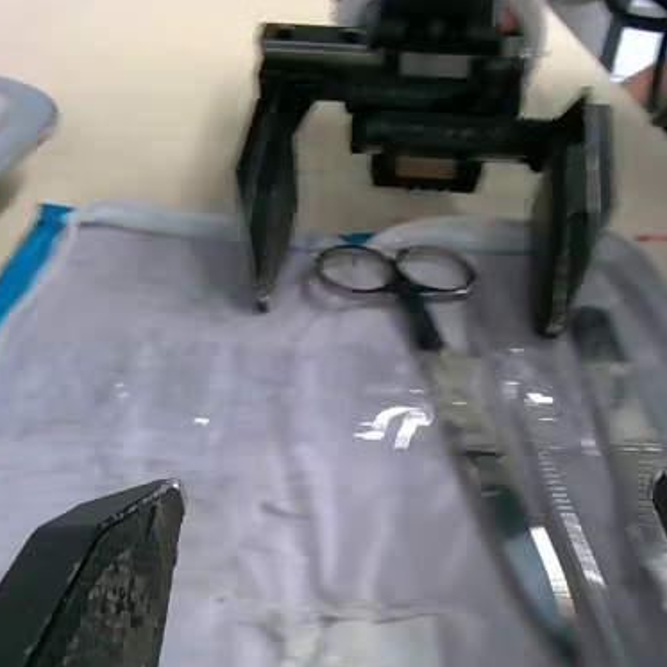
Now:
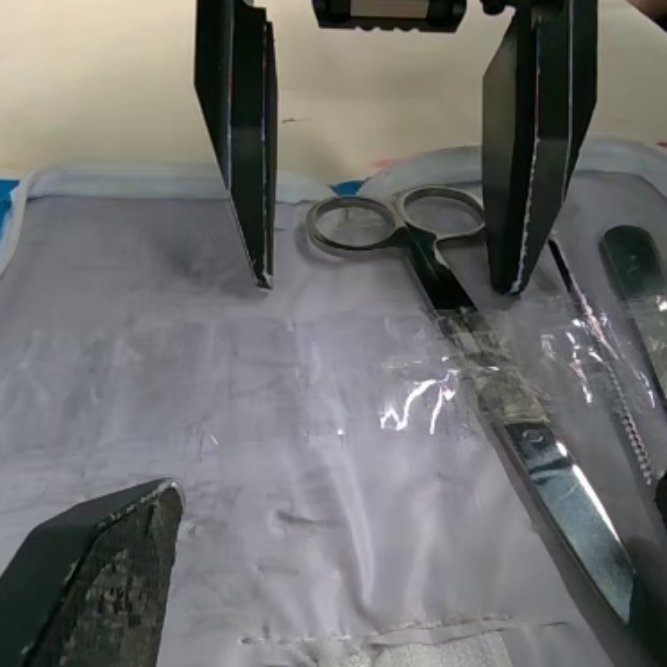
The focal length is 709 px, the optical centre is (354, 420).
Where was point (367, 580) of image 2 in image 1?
[328, 565]
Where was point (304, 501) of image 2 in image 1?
[285, 497]
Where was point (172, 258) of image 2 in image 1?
[199, 285]
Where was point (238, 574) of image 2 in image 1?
[221, 546]
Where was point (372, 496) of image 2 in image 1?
[343, 497]
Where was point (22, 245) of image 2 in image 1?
[70, 260]
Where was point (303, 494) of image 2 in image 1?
[284, 491]
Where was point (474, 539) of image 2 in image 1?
[423, 540]
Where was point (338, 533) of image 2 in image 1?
[310, 526]
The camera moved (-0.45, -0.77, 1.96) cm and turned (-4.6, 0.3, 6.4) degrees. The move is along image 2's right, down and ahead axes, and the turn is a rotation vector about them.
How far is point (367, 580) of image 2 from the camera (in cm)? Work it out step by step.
Match in image 1: (328, 565)
Lens distortion: small
Without the rotation = (328, 565) rotated by (4.6, -0.3, -6.4) degrees = (338, 509)
Disparity in y = 509 - 580 = -71 px
Pixels from centre = 509 - 420 = 89 px
Depth = (focal length × move down - pixels from centre × move ahead) / disparity = (709 × (-0.77) - 89 × 1.96) / (-71) = (-545.93 - 174.44) / (-71) = -720.37 / (-71) = 10.1 cm
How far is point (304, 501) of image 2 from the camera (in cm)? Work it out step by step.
Match in image 1: (285, 497)
Lens distortion: small
Without the rotation = (285, 497) rotated by (4.6, -0.3, -6.4) degrees = (287, 447)
Disparity in y = 447 - 501 = -54 px
Pixels from centre = 447 - 420 = 27 px
Depth = (focal length × move down - pixels from centre × move ahead) / disparity = (709 × (-0.77) - 27 × 1.96) / (-54) = (-545.93 - 52.92) / (-54) = -598.85 / (-54) = 11.1 cm
